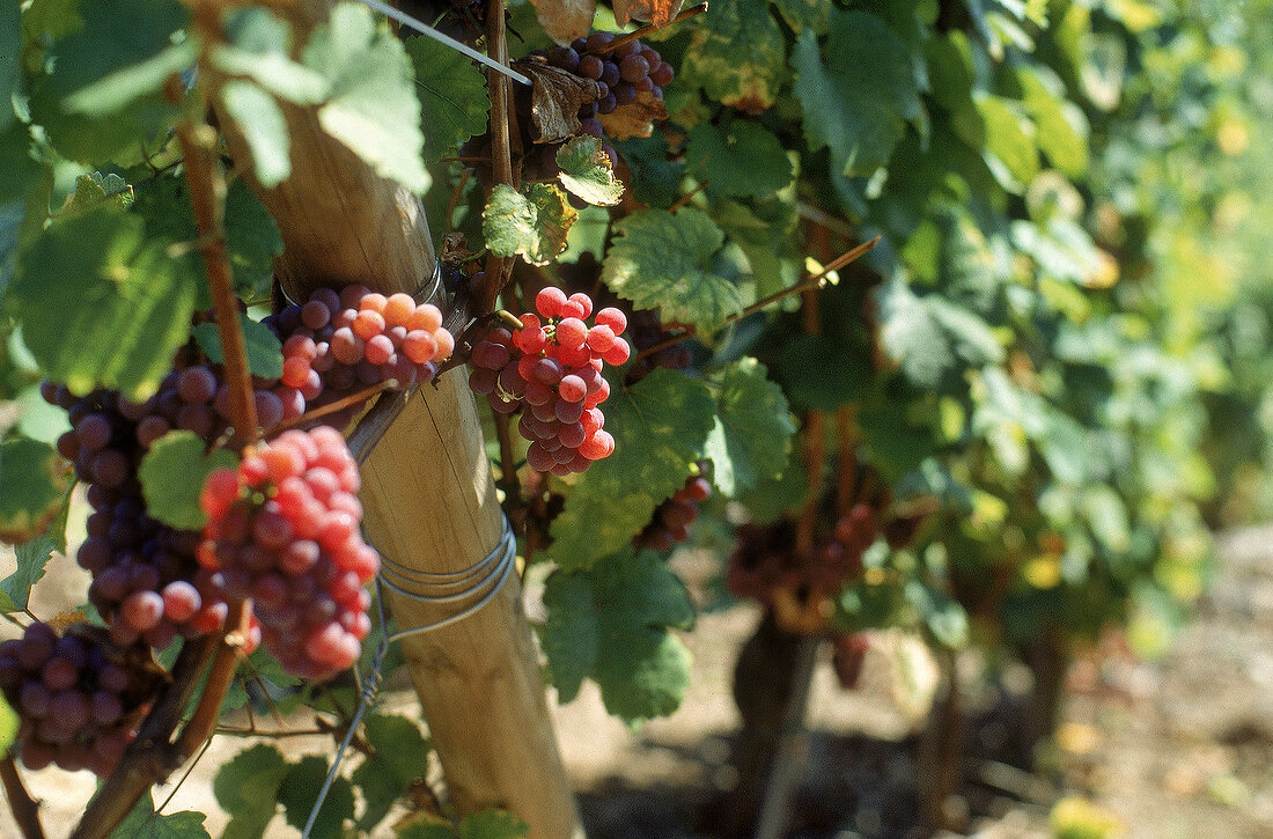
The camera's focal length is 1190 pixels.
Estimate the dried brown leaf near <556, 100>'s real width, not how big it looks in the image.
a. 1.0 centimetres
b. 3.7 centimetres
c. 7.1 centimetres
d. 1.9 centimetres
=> b
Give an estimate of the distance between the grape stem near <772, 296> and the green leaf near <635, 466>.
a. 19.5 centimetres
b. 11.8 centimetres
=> b
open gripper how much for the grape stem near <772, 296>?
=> 0.4 centimetres
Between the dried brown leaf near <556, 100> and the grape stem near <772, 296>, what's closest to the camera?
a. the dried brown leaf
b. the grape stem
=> a
